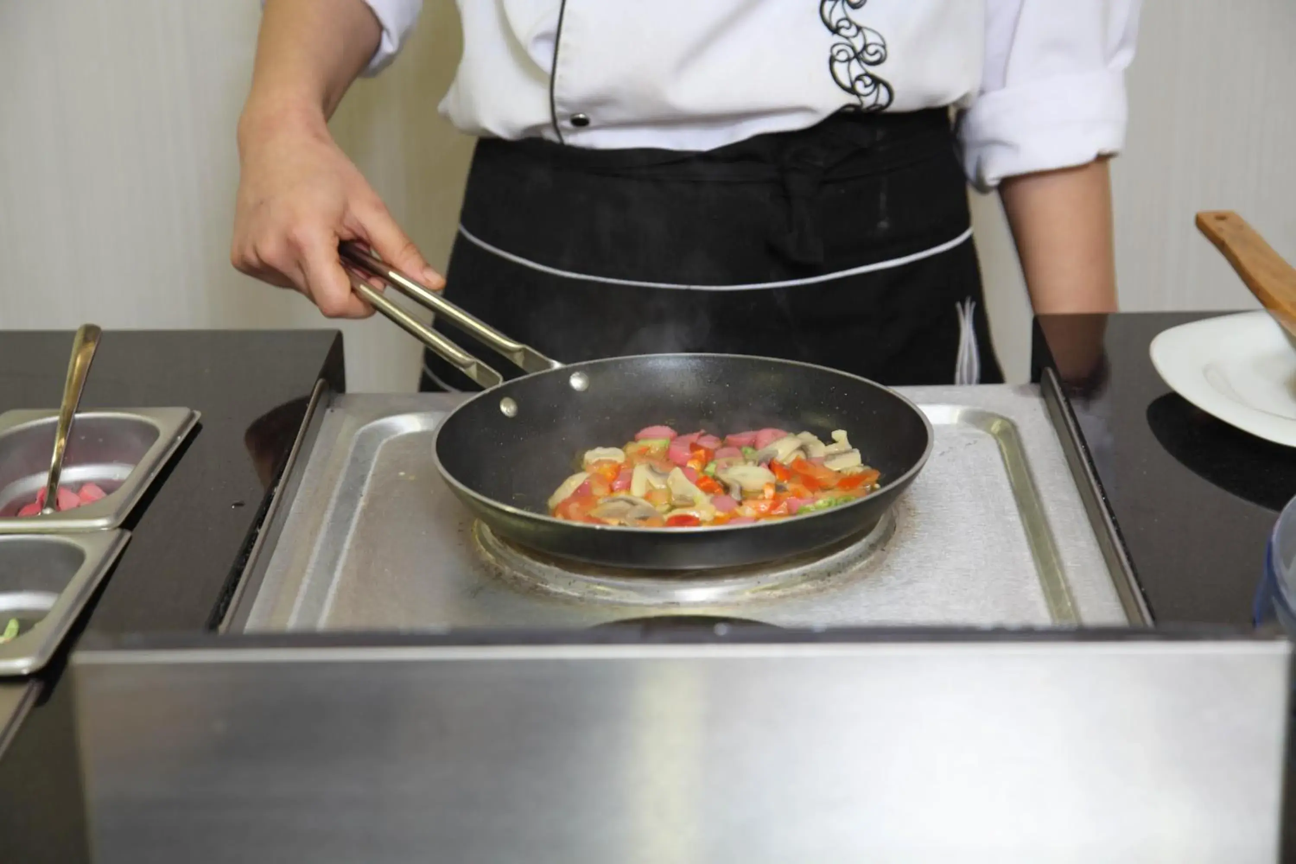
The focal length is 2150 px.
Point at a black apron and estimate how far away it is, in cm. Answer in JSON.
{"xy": [729, 250], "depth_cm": 154.2}
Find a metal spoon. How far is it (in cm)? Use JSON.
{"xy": [70, 407], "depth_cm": 124.9}
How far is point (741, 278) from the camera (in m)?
1.55
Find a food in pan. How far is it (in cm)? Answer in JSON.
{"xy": [712, 478], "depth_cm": 119.6}
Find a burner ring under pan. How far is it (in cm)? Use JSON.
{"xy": [679, 582], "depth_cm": 109.7}
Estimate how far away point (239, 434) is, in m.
1.26
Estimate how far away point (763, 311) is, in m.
1.55
